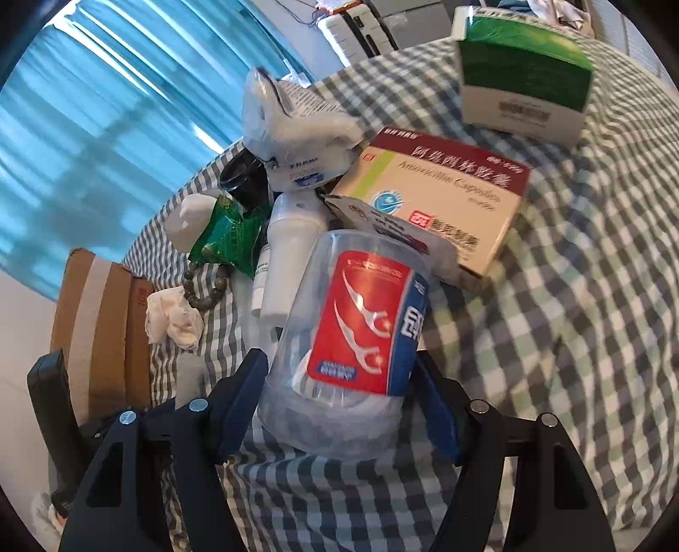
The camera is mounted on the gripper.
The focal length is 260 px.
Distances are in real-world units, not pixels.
How much is the distance from the point at column 418, row 307 to the point at column 412, row 181? A rough figure will do. Reply in plain English.
=> Approximately 3 in.
Is it the case that the point at column 479, row 121 lies farther from the camera than the point at column 183, row 329?
=> no
The point at column 349, row 96 is how far from the camera? A rough figure will do. Reply in plain English.
=> 8 in.
Give me the depth of the point at column 447, row 387. A rough figure will do. Reply in plain English.
=> That's 3 in.
depth from camera for the point at column 418, row 307
A rough figure will do. Reply in plain English.
=> About 4 in.
Depth estimate for the point at column 360, row 390, please. A rough figure will do. Reply in plain English.
=> Approximately 3 in.
